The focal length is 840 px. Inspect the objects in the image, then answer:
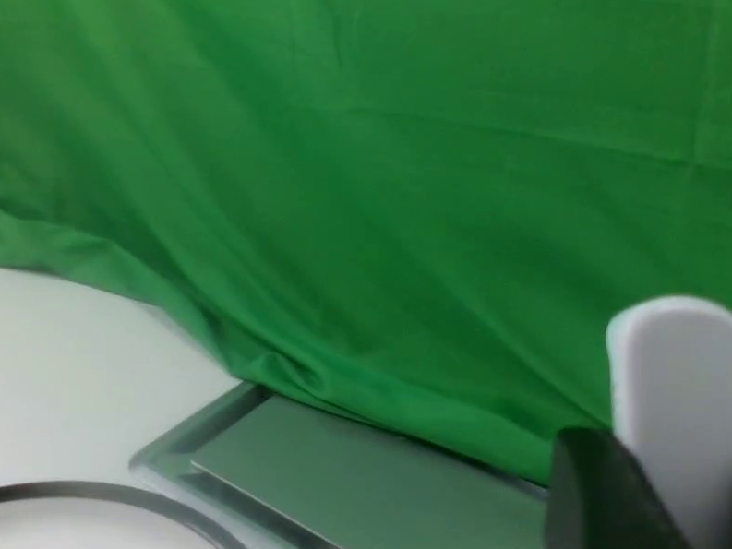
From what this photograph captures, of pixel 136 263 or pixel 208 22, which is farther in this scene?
pixel 136 263

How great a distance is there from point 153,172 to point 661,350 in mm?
430

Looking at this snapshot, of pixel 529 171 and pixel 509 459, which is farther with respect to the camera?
pixel 509 459

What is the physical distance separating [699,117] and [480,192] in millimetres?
98

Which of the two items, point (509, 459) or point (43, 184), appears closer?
point (509, 459)

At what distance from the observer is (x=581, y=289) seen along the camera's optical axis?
0.368 metres

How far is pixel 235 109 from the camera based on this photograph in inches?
17.71

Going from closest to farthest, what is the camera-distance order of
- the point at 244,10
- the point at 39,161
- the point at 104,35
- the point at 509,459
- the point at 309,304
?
the point at 509,459, the point at 244,10, the point at 309,304, the point at 104,35, the point at 39,161

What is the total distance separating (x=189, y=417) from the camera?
0.423 metres

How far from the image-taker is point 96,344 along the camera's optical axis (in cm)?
48.0

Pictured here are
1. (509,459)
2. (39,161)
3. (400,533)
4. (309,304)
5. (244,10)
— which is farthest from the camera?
(39,161)

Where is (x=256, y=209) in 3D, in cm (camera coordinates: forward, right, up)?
(46.1, -6.1, 3.6)

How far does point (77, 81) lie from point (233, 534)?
1.056 feet

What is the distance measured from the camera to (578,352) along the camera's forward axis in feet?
1.233

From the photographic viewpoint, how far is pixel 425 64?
38.0cm

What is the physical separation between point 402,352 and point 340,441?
5.7cm

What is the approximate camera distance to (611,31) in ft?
1.087

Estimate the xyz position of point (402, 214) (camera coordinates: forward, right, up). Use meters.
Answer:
(0.408, 0.018, 0.029)

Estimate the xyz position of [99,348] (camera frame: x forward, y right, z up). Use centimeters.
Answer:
(47.6, -15.2, -4.2)

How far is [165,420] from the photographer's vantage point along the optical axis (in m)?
0.423

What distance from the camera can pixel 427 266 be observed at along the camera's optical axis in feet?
1.338

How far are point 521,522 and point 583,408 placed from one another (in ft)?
0.190

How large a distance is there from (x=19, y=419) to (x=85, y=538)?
106mm
